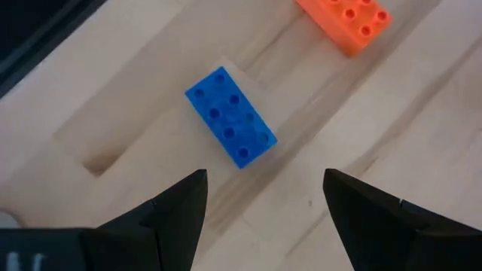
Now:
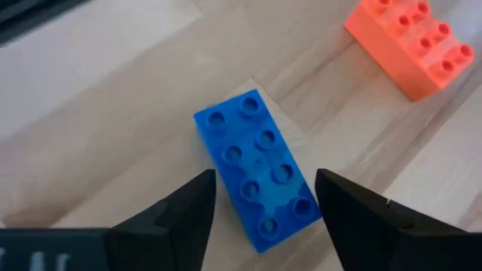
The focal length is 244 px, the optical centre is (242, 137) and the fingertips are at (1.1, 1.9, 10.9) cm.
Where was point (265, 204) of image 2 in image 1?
[239, 140]
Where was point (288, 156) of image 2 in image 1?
[251, 109]
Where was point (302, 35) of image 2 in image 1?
[262, 12]
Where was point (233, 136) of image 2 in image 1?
[211, 102]
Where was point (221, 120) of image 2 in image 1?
[202, 94]
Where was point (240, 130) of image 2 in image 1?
[215, 98]
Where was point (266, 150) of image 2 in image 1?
[235, 107]
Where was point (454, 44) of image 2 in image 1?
[373, 10]
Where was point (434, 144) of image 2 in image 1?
[362, 91]
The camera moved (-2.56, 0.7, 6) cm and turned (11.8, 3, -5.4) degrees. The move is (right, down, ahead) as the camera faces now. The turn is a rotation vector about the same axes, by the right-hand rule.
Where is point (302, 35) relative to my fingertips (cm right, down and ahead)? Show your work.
Match in image 1: (262, 12)
Lens distortion: small
Corrected for the turn = (262, 12) rotated by (-11.8, -3, 5.4) degrees = (257, 72)
Disparity in x = 257 − 302 = -45 px
Pixels from centre = 257 − 242 = 15 px
Depth = (focal length × move right − pixels from centre × move ahead) / disparity = (244 × (-2.56) − 15 × 6) / (-45) = (-624.64 − 90) / (-45) = -714.64 / (-45) = 15.9 cm
Right of the camera = (x − centre x) × depth / focal length = (302 − 242) × 15.9 / 244 = 3.9 cm
Down from the camera = (y − centre y) × depth / focal length = (35 − 137) × 15.9 / 244 = -6.6 cm
From the fingertips = (right, down, depth) − fingertips = (3.9, -6.6, 15.9) − (1.1, 1.9, 10.9) = (2.8, -8.5, 5.0) cm
Between the fingers? no
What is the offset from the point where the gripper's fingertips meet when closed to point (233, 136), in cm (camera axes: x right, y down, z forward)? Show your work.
Match in image 1: (211, 102)
Lens distortion: small
Corrected for the turn = (211, 102) rotated by (-11.8, -3, 5.4) degrees = (199, 149)
Disparity in x = 199 − 233 = -34 px
Pixels from centre = 199 − 242 = -43 px
Depth = (focal length × move right − pixels from centre × move ahead) / disparity = (244 × (-2.56) − (-43) × 6) / (-34) = (-624.64 − (-258)) / (-34) = -366.64 / (-34) = 10.8 cm
Right of the camera = (x − centre x) × depth / focal length = (233 − 242) × 10.8 / 244 = -0.4 cm
Down from the camera = (y − centre y) × depth / focal length = (136 − 137) × 10.8 / 244 = 0.0 cm
From the fingertips = (right, down, depth) − fingertips = (-0.4, 0.0, 10.8) − (1.1, 1.9, 10.9) = (-1.5, -1.9, -0.1) cm
Between the fingers? no
